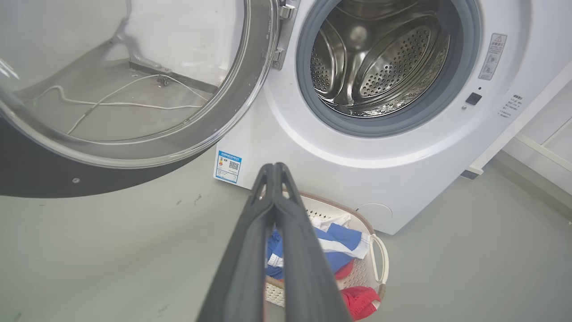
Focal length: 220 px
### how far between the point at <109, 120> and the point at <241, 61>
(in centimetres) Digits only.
18.9

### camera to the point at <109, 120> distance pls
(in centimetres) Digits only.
26.7

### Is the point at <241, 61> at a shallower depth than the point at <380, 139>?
yes

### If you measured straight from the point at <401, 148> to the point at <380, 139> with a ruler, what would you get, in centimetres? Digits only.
5.6

